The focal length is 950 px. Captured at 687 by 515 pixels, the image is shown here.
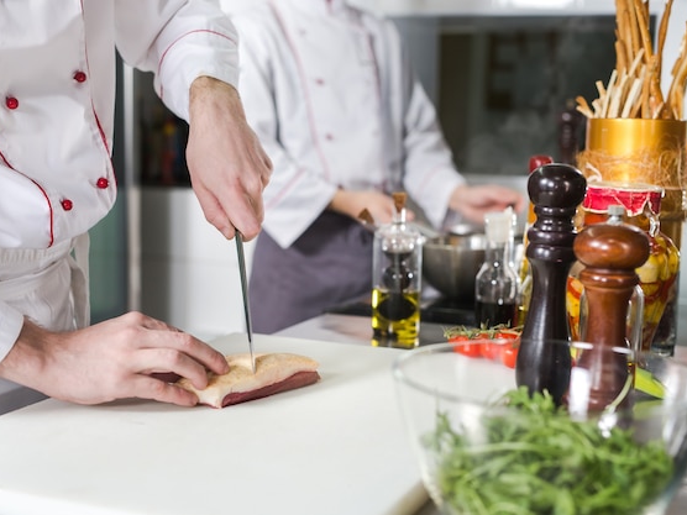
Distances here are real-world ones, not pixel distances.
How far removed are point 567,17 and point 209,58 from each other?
184cm

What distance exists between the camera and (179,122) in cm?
322

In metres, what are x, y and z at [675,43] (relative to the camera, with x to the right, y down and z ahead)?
(0.86, -0.55, 2.48)

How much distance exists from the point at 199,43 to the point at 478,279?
0.46 m

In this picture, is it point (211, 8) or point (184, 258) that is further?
point (184, 258)

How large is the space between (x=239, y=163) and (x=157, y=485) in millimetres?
399

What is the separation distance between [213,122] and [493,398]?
52 cm

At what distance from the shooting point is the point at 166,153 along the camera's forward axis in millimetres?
3163

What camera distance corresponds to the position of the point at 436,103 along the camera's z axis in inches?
117

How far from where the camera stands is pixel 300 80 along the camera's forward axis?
2236mm

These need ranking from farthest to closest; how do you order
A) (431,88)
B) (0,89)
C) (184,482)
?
(431,88), (0,89), (184,482)

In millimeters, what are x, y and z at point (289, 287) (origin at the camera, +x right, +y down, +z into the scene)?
(-124, 69, 2204)

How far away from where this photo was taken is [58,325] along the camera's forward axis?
3.66ft

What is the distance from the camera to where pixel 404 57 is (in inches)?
95.3

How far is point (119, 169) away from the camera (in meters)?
3.02

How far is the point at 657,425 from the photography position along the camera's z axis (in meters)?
0.51

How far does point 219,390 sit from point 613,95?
613 mm

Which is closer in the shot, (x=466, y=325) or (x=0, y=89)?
(x=0, y=89)

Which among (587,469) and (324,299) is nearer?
(587,469)

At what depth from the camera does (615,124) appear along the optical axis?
1.14 metres

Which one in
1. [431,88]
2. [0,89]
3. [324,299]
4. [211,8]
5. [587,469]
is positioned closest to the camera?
[587,469]

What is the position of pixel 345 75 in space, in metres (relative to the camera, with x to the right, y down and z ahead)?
(0.00, -0.44, 2.31)

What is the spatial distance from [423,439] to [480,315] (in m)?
0.69
